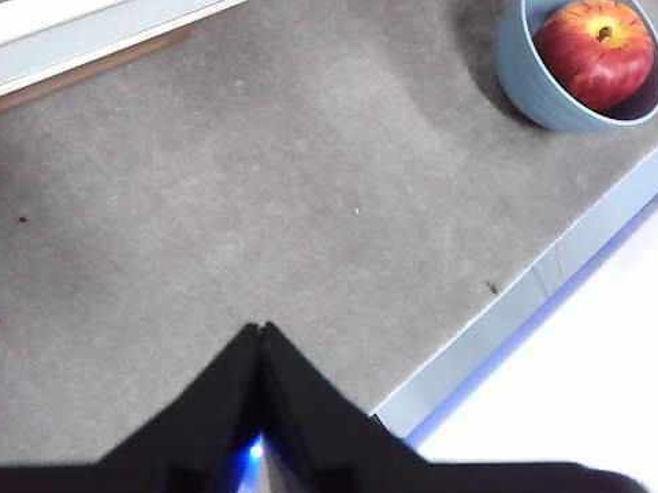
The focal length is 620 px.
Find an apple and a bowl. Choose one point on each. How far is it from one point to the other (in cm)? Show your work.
Apple: at (593, 52), depth ≈ 39.6 cm
Bowl: at (528, 81), depth ≈ 39.8 cm
Gap in the image plane ≈ 4.3 cm
Depth gap = 39.8 - 39.6 = 0.2 cm
Total distance = sqrt(gap in the image plane^2 + depth gap^2) = sqrt(4.3^2 + 0.2^2) = 4.3 cm
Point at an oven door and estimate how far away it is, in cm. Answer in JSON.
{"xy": [84, 6], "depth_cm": 29.9}
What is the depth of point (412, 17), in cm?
43.2
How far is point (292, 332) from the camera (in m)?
0.33
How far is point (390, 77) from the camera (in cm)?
40.9
